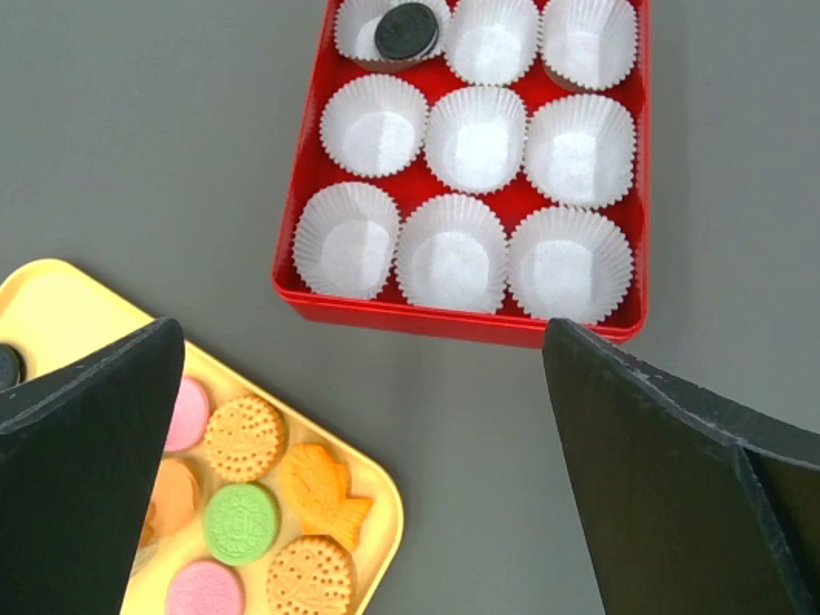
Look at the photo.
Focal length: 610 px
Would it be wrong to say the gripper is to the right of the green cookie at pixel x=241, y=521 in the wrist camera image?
no
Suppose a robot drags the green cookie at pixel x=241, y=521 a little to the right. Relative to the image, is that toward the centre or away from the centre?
toward the centre
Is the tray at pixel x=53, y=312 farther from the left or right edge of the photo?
right
